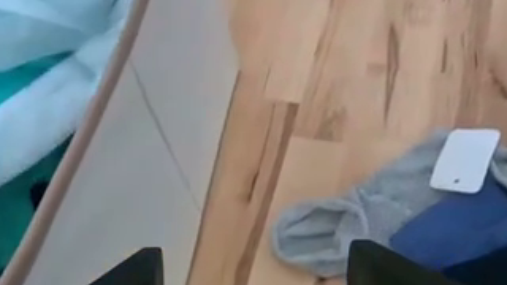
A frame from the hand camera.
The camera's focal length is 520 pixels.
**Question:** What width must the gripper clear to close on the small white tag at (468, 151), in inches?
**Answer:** Best guess: 1.3 inches.

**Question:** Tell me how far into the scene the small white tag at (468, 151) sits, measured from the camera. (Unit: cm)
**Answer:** The camera is 35.3 centimeters from the small white tag at (468, 151).

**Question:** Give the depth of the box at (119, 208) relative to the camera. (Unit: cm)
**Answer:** Depth: 25.4 centimeters.

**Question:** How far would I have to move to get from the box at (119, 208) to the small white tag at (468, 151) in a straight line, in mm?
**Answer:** ~247 millimeters

